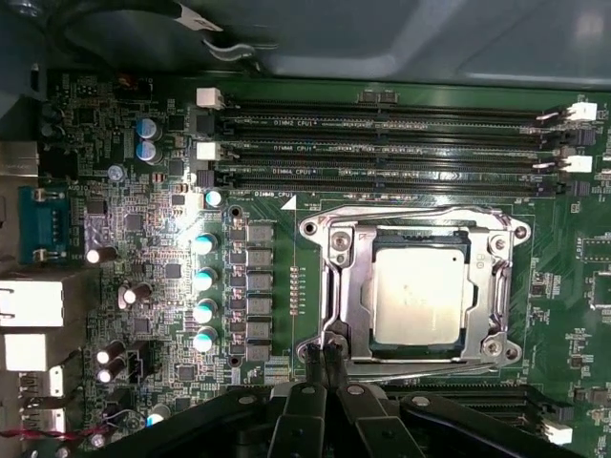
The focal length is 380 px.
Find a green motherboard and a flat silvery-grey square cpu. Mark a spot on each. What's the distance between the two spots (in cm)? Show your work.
Green motherboard: at (115, 230), depth ≈ 16.3 cm
Flat silvery-grey square cpu: at (419, 290), depth ≈ 16.2 cm
Gap across the image ≈ 13.4 cm
Depth gap = 16.3 − 16.2 = 0.1 cm
Total distance = √(gap across the image² + depth gap²) = √(13.4² + 0.1²) = 13.4 cm
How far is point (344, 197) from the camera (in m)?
0.17
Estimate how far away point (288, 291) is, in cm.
16.9
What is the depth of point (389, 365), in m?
0.17
